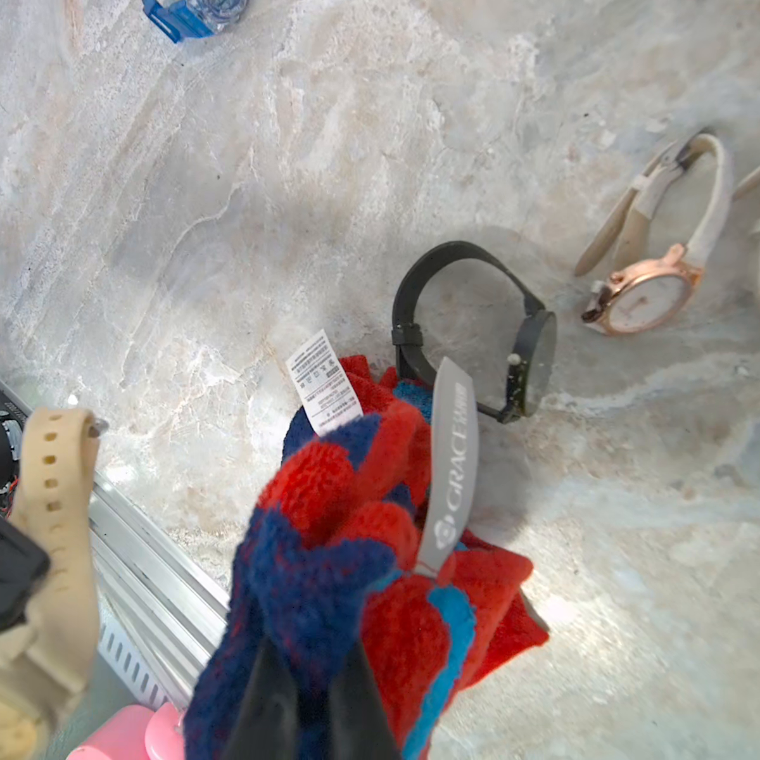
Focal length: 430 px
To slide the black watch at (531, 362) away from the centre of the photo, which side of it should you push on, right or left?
left
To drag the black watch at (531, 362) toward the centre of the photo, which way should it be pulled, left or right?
left
